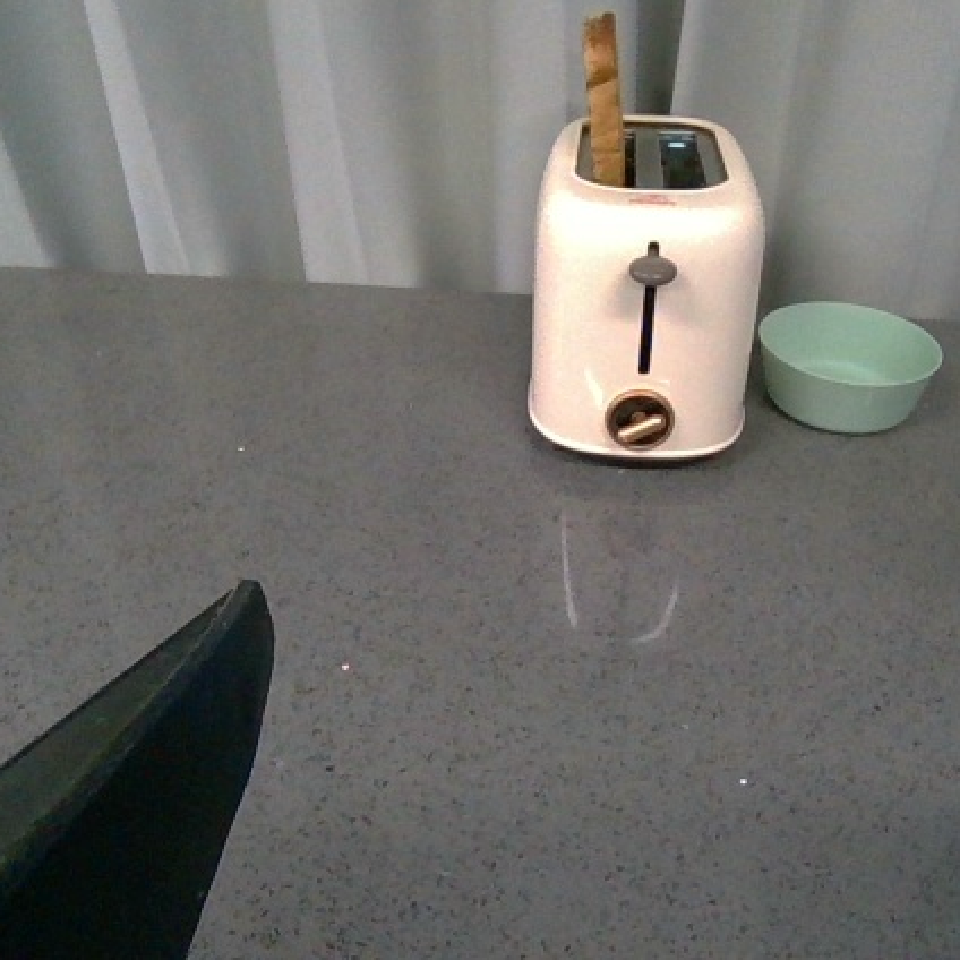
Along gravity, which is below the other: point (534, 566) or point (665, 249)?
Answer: point (534, 566)
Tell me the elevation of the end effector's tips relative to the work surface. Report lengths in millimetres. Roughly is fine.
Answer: about 242 mm
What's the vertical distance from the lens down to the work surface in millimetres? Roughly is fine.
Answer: about 313 mm
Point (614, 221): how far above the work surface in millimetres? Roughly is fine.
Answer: about 158 mm
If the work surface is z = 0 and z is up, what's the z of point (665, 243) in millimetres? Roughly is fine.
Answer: about 149 mm
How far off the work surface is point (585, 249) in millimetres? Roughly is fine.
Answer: about 143 mm
